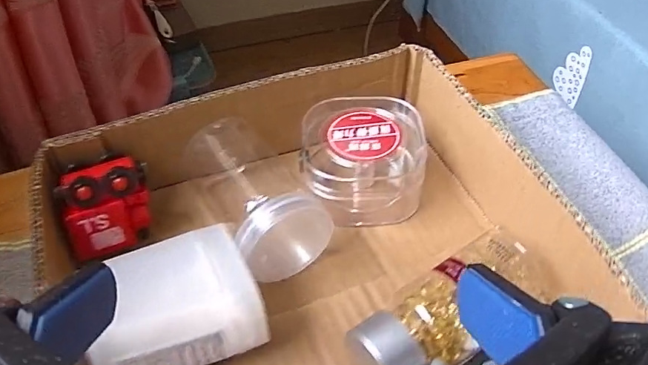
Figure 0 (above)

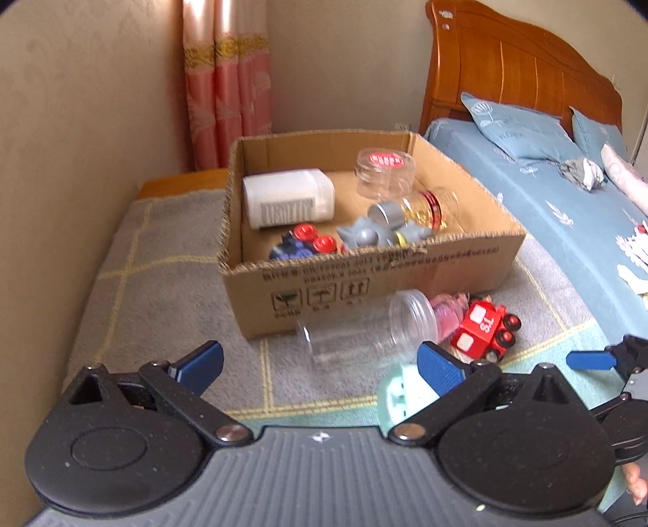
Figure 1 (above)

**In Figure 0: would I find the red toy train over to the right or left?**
left

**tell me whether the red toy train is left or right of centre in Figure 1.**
right

